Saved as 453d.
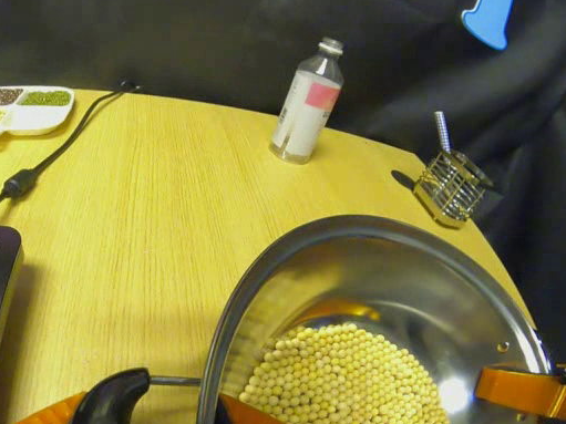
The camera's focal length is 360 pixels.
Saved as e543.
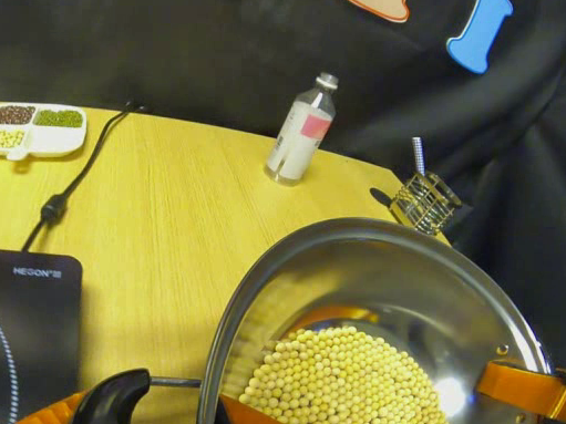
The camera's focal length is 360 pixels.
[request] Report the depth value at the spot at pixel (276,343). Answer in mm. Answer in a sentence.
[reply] That's 196 mm.
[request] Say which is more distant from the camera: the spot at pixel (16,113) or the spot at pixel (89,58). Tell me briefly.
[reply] The spot at pixel (89,58).
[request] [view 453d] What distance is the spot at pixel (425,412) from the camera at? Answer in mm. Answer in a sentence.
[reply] That's 203 mm.
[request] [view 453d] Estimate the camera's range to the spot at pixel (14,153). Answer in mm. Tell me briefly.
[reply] About 291 mm.
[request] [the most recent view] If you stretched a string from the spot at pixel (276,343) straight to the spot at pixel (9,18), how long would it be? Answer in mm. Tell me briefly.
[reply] ~633 mm
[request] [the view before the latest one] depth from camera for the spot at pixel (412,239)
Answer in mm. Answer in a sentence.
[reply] Its depth is about 227 mm.
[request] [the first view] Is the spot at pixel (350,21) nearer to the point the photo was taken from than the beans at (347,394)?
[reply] No
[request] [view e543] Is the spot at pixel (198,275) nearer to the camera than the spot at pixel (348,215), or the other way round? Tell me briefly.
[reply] the spot at pixel (198,275)
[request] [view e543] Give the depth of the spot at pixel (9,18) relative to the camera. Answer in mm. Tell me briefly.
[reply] About 366 mm.
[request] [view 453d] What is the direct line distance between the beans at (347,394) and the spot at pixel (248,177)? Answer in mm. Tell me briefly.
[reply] Somewhere around 284 mm.
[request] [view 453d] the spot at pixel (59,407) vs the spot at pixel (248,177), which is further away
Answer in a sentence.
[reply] It's the spot at pixel (248,177).
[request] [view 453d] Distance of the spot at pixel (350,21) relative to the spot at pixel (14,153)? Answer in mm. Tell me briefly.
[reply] Approximately 538 mm.
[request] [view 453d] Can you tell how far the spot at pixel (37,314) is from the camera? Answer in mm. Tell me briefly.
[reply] Approximately 173 mm.
